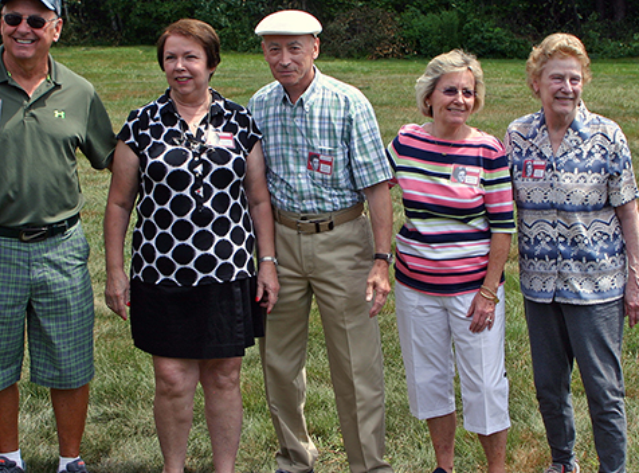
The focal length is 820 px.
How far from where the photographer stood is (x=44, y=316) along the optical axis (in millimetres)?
3305

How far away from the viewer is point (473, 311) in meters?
3.22

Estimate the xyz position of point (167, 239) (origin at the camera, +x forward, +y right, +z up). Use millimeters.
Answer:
(3126, -585, -13)

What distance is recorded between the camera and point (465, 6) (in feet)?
92.7

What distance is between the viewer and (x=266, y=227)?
10.9 feet

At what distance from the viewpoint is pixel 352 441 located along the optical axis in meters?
3.51

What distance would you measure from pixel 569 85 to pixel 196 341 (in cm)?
174

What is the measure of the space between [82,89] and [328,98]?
1016mm

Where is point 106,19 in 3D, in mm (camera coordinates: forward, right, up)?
(30302, -7951, 8104)

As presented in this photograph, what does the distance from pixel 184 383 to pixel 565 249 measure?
5.25 feet

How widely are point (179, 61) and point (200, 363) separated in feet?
4.03

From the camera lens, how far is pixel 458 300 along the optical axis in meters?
3.25

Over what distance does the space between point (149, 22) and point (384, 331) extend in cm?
2564

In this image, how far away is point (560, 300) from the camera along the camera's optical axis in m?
3.23

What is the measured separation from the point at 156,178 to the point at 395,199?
560cm

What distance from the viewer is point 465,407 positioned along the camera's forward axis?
11.1 feet

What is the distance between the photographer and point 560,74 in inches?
124

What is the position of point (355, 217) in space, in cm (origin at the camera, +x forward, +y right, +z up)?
(338, 15, 8)
